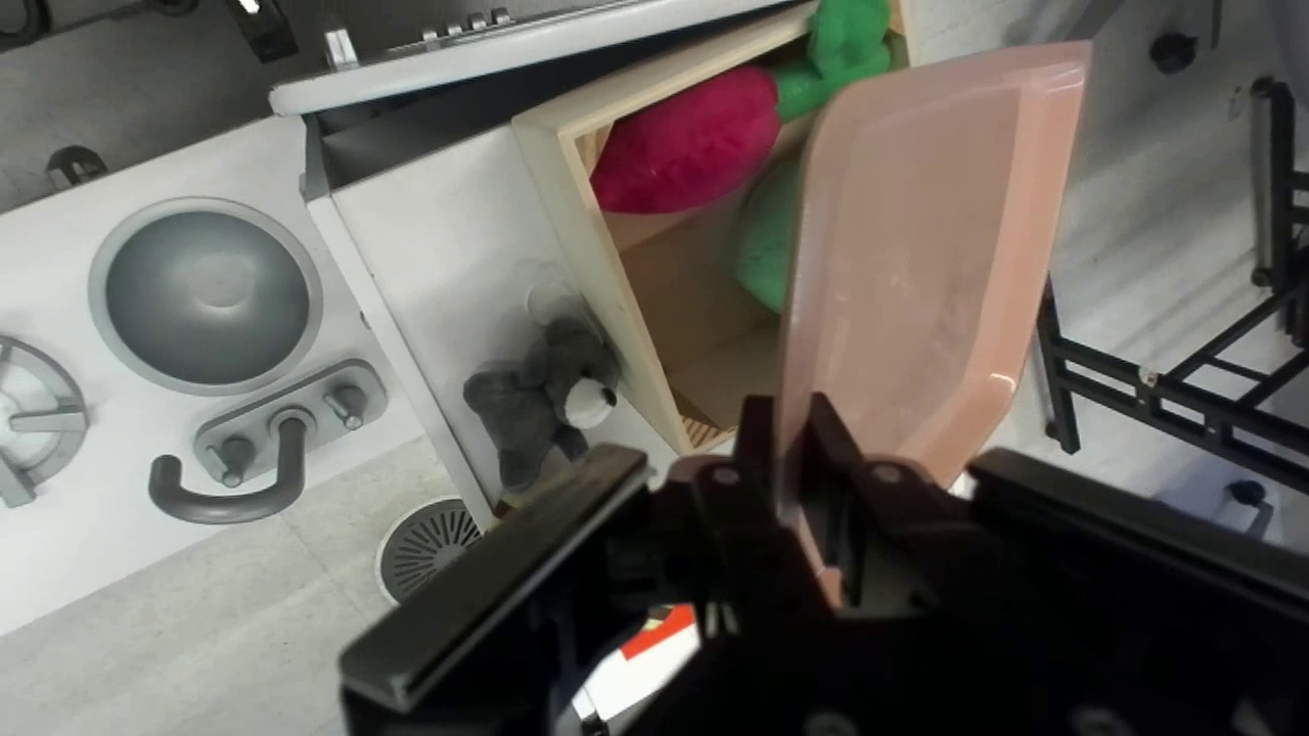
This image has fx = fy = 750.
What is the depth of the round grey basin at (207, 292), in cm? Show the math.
Actual size ≈ 15.7 cm
Edge pixels: (206, 199), (206, 395)
Size in the image = 395 − 199 = 196 px
Depth = focal length × actual size ÷ size in the image = 750 × 15.7 ÷ 196 = 60.1 cm
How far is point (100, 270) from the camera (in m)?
0.56
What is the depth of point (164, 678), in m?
1.17
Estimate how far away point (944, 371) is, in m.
0.22
